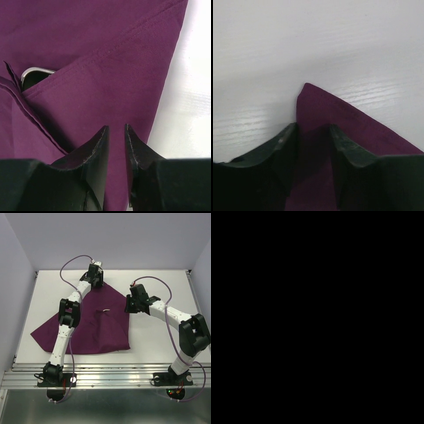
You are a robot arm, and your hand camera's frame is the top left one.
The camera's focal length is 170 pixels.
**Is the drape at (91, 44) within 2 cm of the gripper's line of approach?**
no

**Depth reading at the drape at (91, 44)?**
22 cm

